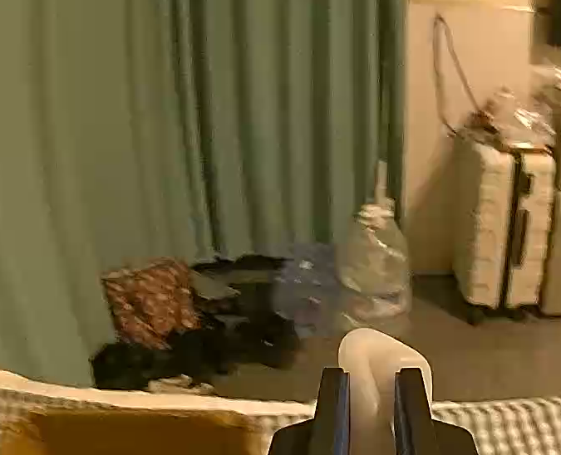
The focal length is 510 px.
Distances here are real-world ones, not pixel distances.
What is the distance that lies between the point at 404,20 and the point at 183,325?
1342 mm

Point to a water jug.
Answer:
(378, 257)

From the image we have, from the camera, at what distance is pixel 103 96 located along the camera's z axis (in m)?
1.469

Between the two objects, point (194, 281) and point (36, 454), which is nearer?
point (36, 454)

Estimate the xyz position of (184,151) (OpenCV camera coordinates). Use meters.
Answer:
(-0.394, -0.306, 2.034)

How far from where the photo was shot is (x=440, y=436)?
0.085 m

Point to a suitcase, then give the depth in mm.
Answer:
[500, 227], 1555 mm

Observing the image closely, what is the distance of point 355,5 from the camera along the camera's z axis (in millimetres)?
1807

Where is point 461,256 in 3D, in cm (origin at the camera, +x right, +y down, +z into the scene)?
(66.1, 10.3, 179.1)

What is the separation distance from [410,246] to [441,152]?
41.0 cm

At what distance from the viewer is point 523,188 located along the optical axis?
1.495 m

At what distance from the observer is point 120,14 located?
1493mm

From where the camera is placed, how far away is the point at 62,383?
1.173 metres

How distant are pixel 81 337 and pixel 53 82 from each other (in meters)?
0.701

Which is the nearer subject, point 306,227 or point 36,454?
point 36,454

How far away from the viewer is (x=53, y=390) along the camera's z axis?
60.6 centimetres

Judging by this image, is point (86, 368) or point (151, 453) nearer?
point (151, 453)

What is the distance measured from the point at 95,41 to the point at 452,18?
4.086ft

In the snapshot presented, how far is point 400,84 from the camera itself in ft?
6.004
